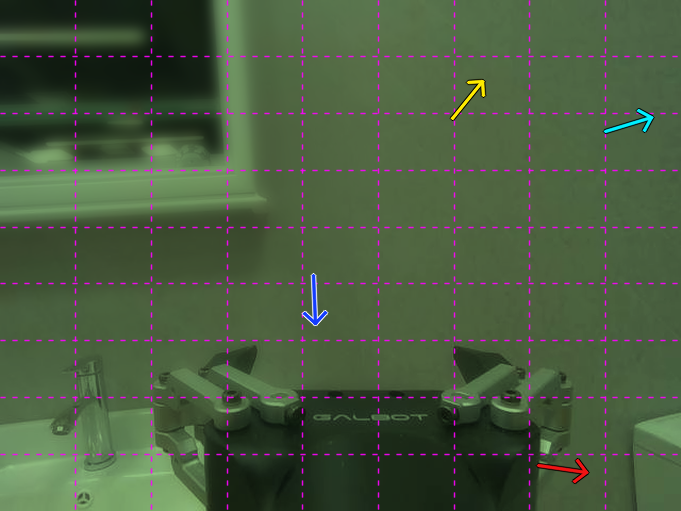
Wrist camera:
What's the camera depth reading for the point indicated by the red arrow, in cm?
90.8
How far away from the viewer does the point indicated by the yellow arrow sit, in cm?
88.2
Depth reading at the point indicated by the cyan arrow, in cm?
92.7
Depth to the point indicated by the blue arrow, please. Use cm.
83.8
